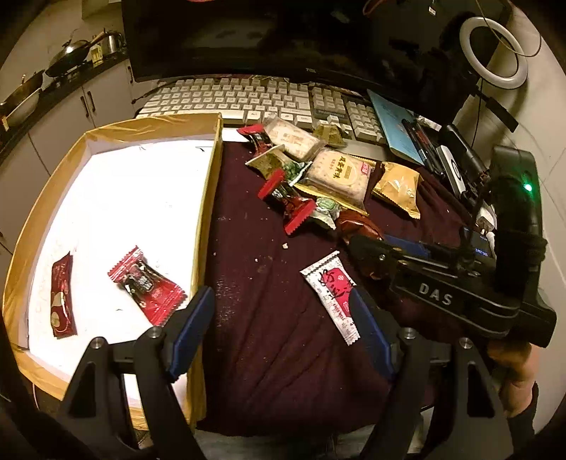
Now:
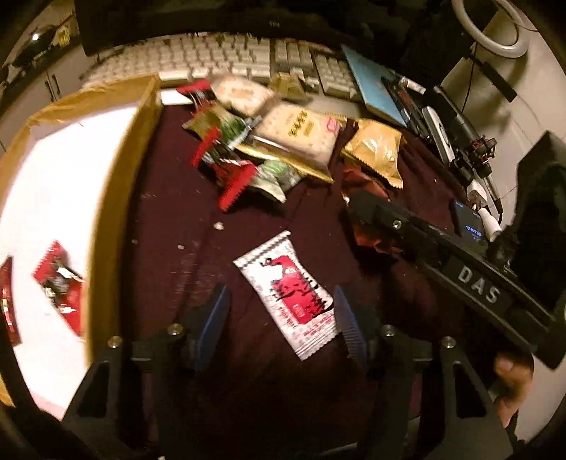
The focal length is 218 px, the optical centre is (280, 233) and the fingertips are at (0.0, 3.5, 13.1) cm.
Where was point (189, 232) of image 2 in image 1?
[261, 249]
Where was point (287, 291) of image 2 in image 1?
[338, 292]
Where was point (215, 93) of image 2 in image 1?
[269, 136]
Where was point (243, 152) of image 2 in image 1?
[300, 190]
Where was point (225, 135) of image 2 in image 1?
[286, 175]
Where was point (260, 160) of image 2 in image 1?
[314, 197]
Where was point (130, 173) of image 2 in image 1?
[212, 199]
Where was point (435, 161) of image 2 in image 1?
[448, 194]
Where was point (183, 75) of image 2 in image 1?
[238, 116]
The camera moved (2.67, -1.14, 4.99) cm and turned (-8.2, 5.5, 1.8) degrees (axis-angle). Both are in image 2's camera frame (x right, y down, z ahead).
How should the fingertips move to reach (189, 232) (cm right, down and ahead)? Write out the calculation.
Same point in image 1: (261, 249)
Lens distortion: too large to triangulate
Estimated depth ≈ 13.6 cm
Right of the camera ≈ -6.1 cm
Down from the camera ≈ -0.1 cm
From the fingertips = (right, down, depth) − fingertips = (-6.1, -0.1, 13.6) − (0.0, 3.5, 13.1) = (-6.1, -3.6, 0.5) cm
Would the fingertips close on that exact spot? no
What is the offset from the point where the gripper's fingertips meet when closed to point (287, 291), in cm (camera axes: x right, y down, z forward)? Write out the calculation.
Same point in image 1: (338, 292)
Lens distortion: too large to triangulate
Estimated depth ≈ 12.0 cm
Right of the camera = (x − centre x) × depth / focal length = (287 − 280) × 12.0 / 218 = 0.4 cm
Down from the camera = (y − centre y) × depth / focal length = (291 − 233) × 12.0 / 218 = 3.2 cm
From the fingertips = (right, down, depth) − fingertips = (0.4, 3.2, 12.0) − (0.0, 3.5, 13.1) = (0.4, -0.3, -1.1) cm
Would the fingertips close on that exact spot? yes
